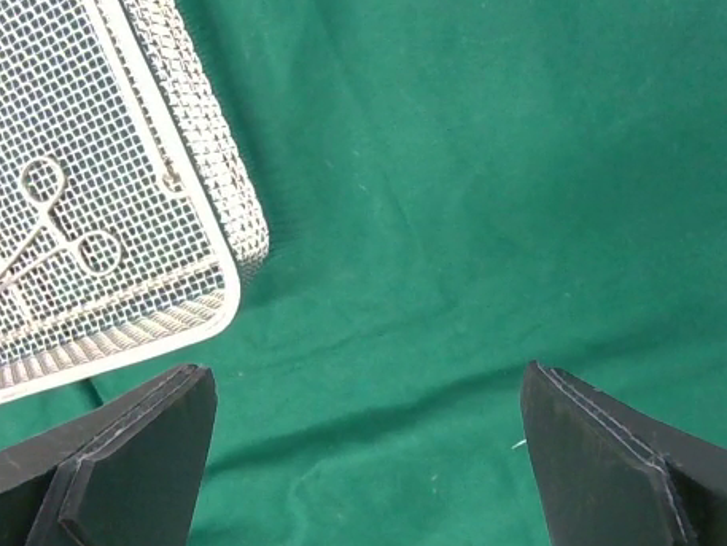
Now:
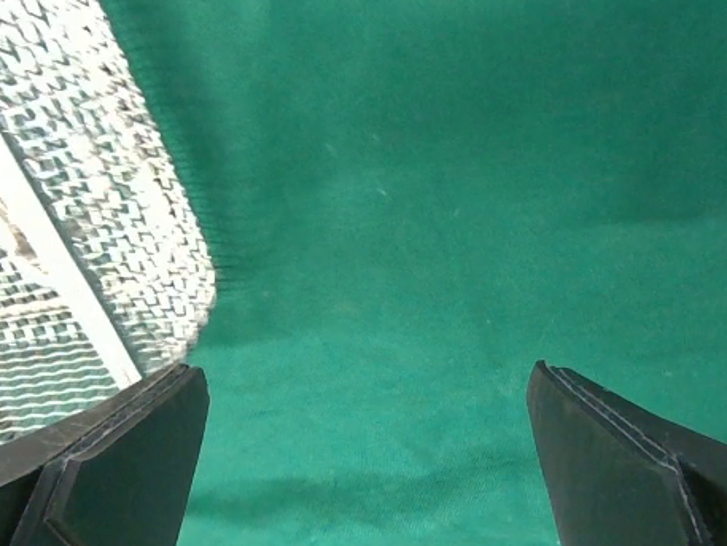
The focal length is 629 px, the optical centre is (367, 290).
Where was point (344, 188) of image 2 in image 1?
[348, 175]
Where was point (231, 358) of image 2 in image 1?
[276, 315]
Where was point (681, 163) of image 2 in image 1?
[545, 135]
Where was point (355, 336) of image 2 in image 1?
[361, 285]
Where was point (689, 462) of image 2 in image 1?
on the gripper
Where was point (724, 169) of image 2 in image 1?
[571, 136]
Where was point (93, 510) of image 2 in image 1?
on the gripper
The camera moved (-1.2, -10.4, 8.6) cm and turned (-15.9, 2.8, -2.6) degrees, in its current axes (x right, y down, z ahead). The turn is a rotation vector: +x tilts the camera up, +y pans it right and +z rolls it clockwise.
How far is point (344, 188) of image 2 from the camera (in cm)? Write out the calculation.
Same point in image 1: (348, 175)
Lens distortion: small
With the camera's turn undone = (348, 175) rotated by (15.9, -2.8, 2.6) degrees = (324, -23)
Parallax in y = -23 − 188 = -211 px
Pixels from centre = -23 − 290 = -313 px
Depth = (focal length × move down − pixels from centre × move ahead) ÷ parallax = (629 × (-10.4) − (-313) × 8.6) ÷ (-211) = (-6541.6 − (-2691.8)) ÷ (-211) = -3849.8 ÷ (-211) = 18.2 cm
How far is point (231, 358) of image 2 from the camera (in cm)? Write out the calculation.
Same point in image 1: (276, 315)
Lens distortion: small
With the camera's turn undone = (276, 315) rotated by (15.9, -2.8, 2.6) degrees = (244, 132)
Parallax in y = 132 − 358 = -226 px
Pixels from centre = 132 − 290 = -158 px
Depth = (focal length × move down − pixels from centre × move ahead) ÷ parallax = (629 × (-10.4) − (-158) × 8.6) ÷ (-226) = (-6541.6 − (-1358.8)) ÷ (-226) = -5182.8 ÷ (-226) = 22.9 cm
